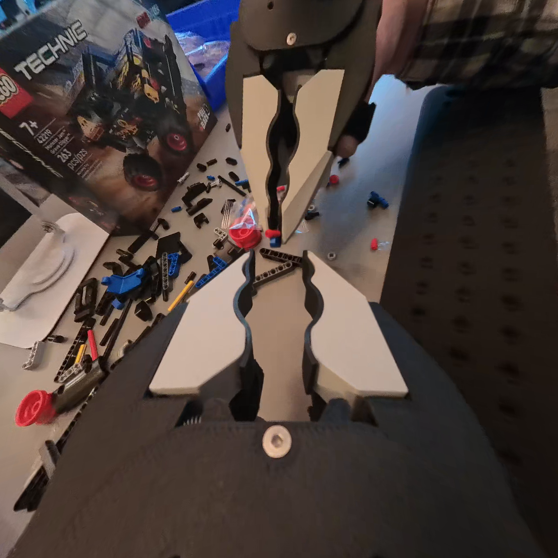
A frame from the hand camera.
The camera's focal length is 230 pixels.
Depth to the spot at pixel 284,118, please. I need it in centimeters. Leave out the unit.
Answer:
15.3
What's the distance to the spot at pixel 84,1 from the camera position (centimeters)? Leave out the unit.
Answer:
23.5
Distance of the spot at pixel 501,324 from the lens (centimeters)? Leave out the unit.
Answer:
14.2
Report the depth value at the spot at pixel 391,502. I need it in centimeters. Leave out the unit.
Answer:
4.1
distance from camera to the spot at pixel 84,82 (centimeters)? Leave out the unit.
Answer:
24.4
